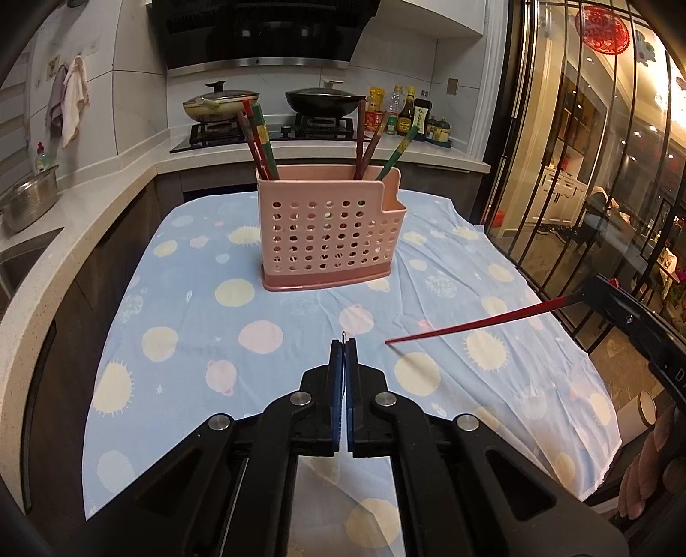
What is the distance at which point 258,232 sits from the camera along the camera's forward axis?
428mm

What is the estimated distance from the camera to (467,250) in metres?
0.474

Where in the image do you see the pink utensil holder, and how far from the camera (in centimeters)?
(328, 234), 30.1 centimeters

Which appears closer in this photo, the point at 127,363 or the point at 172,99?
the point at 127,363

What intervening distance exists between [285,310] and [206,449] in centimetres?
25.6

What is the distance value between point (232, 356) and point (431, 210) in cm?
53.4

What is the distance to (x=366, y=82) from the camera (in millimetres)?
1117

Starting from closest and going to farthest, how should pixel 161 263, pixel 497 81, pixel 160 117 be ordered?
pixel 161 263
pixel 497 81
pixel 160 117

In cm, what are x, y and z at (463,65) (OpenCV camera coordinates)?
(60.7, -107.4, 90.2)

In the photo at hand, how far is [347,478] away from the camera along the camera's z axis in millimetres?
170

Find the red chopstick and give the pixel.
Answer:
(472, 326)

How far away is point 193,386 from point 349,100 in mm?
984

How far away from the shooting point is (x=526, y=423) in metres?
0.207

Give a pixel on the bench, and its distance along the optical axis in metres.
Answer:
[180, 309], 0.282 metres

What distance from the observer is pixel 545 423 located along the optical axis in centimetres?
20.3

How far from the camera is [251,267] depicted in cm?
35.9

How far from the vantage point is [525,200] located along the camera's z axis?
6.517 feet

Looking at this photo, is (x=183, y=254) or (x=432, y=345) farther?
(x=183, y=254)

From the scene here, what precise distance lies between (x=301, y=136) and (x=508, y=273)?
0.815 m

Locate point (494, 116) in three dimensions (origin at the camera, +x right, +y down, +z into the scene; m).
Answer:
(0.674, -0.725, 0.874)
